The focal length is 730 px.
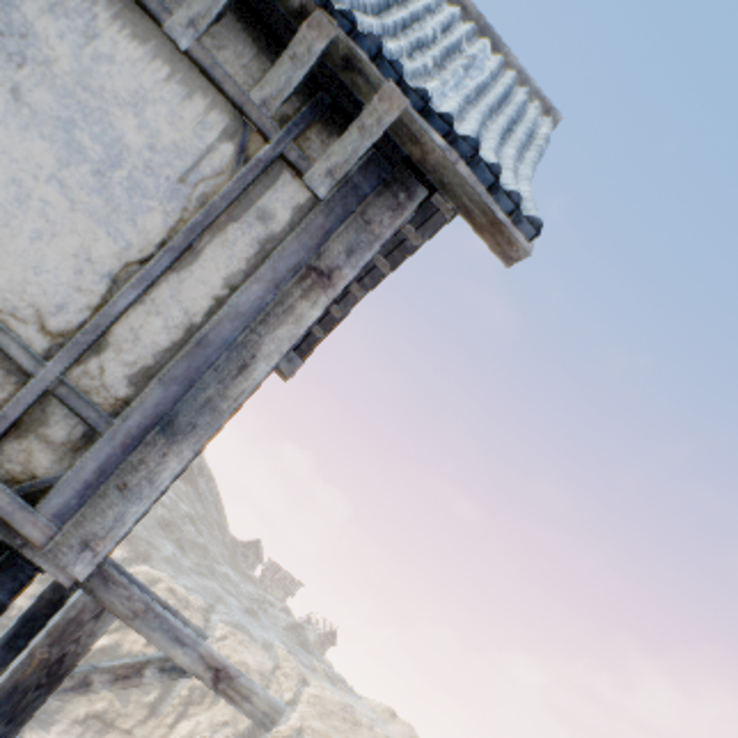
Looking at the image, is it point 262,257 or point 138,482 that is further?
point 262,257

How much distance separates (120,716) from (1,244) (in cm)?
4628

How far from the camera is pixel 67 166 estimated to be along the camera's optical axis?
3.84m

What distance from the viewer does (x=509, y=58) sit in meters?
7.61

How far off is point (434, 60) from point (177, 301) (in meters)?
2.98

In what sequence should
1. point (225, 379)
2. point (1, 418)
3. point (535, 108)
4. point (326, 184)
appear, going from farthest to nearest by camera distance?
1. point (535, 108)
2. point (326, 184)
3. point (225, 379)
4. point (1, 418)

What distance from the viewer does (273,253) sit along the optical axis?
4179mm

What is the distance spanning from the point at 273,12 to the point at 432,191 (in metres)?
1.28

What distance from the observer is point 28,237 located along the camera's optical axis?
3.70 metres

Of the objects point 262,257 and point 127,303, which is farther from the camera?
point 262,257

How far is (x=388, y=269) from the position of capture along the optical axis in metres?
8.26

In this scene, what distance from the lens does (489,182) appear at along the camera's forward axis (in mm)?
4340

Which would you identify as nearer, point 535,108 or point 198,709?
point 535,108

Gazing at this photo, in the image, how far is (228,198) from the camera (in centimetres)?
410

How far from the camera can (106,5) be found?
4.06 meters

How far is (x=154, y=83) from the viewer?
409 centimetres

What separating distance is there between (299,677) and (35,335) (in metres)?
68.0

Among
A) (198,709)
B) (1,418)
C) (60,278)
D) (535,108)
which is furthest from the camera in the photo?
(198,709)

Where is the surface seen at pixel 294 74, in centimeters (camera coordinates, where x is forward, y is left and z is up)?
(423, 41, 152)

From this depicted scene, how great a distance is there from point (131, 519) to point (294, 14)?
9.16 feet

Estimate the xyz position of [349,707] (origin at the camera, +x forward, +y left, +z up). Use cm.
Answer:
(6554, 193, -3237)

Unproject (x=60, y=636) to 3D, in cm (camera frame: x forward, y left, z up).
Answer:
(392, 175, -152)

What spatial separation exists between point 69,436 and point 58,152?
1408mm
